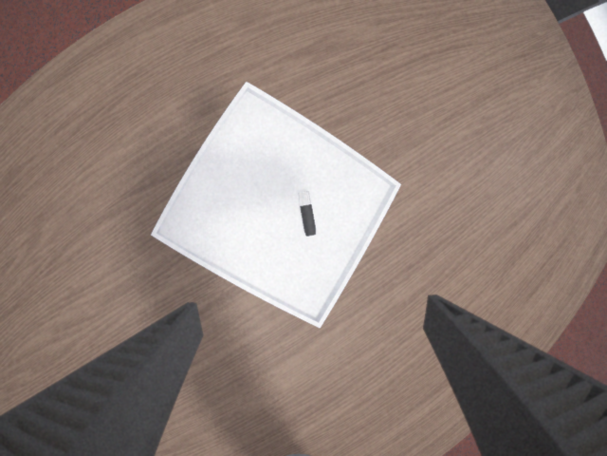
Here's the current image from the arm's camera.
The tray located at x=261, y=209 — depth?
A. 13.2 inches
B. 4.0 inches
C. 7.3 inches
A
how far apart the spot at pixel x=538, y=155 and the tray located at x=261, y=209
A. 20.1 inches
B. 56.4 inches
C. 33.6 inches
A
Which of the plug located at x=307, y=214 and the spot at pixel x=538, y=155 is the camera farther from?
A. the plug located at x=307, y=214
B. the spot at pixel x=538, y=155
B
checking depth order, the spot at pixel x=563, y=203 or the spot at pixel x=6, y=160 nearer the camera?
A. the spot at pixel x=563, y=203
B. the spot at pixel x=6, y=160
B
In this picture, how far from the camera is the spot at pixel x=450, y=280?
A. 8.5 inches
B. 4.6 inches
C. 2.5 inches
D. 15.8 inches
D
Which sits further from the lens, the spot at pixel x=265, y=254 or the spot at pixel x=557, y=143?
A. the spot at pixel x=557, y=143
B. the spot at pixel x=265, y=254
A
how far away is the spot at pixel x=546, y=241 from the camera in this shot
A. 17.9 inches
B. 9.1 inches
A
Give me the direct distance from the plug located at x=307, y=214 to the spot at pixel x=563, y=203.
A. 37.3 inches
B. 21.7 inches
B
